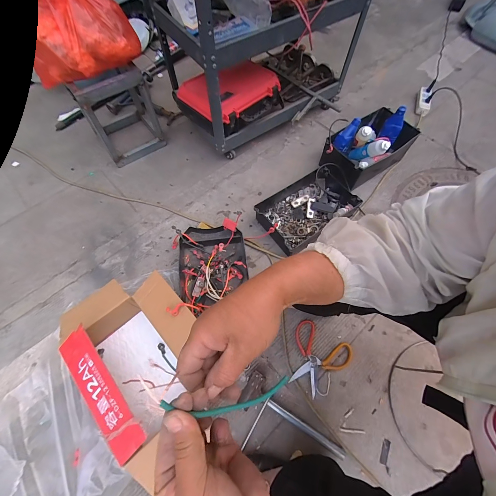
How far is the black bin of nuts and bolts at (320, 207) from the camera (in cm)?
92.0
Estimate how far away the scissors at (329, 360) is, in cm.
72.9
